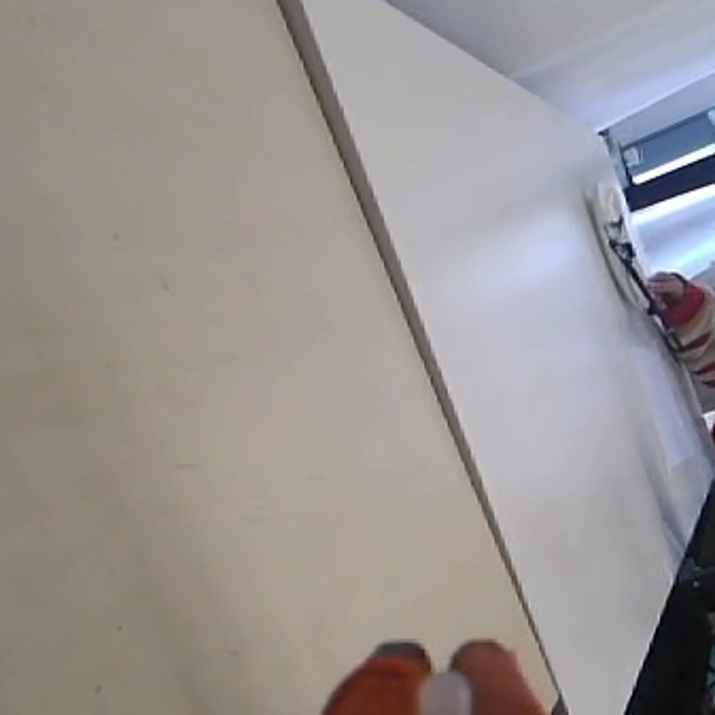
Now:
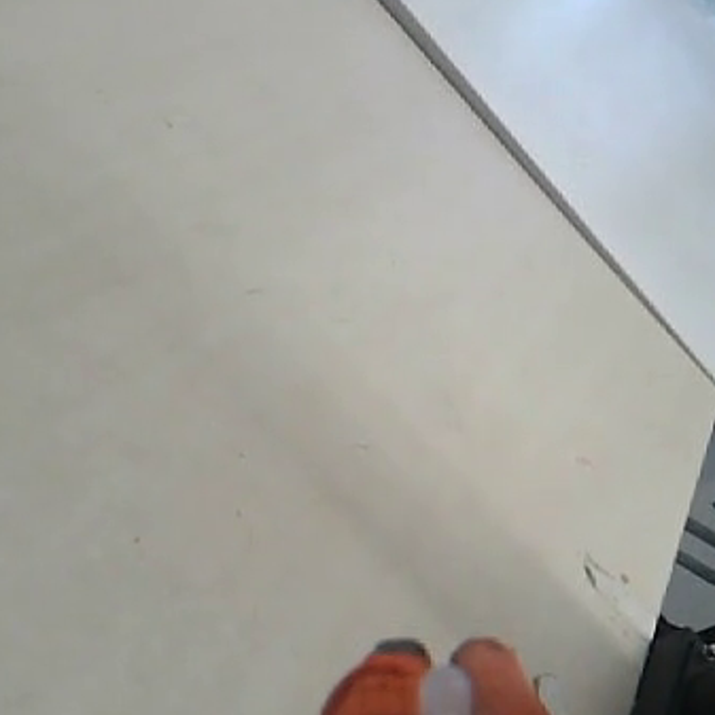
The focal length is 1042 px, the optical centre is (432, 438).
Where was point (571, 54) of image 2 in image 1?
[516, 342]
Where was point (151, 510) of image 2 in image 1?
[19, 659]
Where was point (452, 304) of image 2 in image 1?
[356, 536]
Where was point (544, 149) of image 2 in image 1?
[471, 418]
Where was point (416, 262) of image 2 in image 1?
[337, 485]
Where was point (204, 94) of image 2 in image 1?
[204, 272]
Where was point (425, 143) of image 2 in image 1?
[375, 378]
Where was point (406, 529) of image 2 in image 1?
out of view
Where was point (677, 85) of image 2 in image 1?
[592, 399]
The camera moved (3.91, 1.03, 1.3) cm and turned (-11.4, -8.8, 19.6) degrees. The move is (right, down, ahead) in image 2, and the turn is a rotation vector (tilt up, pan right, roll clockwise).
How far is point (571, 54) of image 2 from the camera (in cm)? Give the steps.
Match in image 1: (516, 342)
Lens distortion: small
Corrected for the turn = (516, 342) rotated by (11.4, 8.8, -19.6) degrees = (608, 72)
Disparity in x = 608 - 571 = 37 px
Pixels from centre = 608 - 432 = 176 px
Depth = (focal length × move right - pixels from centre × move ahead) / disparity = (1042 × 3.91 - 176 × 1.3) / 37 = (4074.22 - 228.8) / 37 = 3845.42 / 37 = 103.9 cm
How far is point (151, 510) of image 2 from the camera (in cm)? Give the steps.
Match in image 1: (19, 659)
Lens distortion: small
Corrected for the turn = (19, 659) rotated by (11.4, 8.8, -19.6) degrees = (258, 537)
Disparity in x = 258 - 151 = 107 px
Pixels from centre = 258 - 432 = -174 px
Depth = (focal length × move right - pixels from centre × move ahead) / disparity = (1042 × 3.91 - (-174) × 1.3) / 107 = (4074.22 - (-226.2)) / 107 = 4300.42 / 107 = 40.2 cm
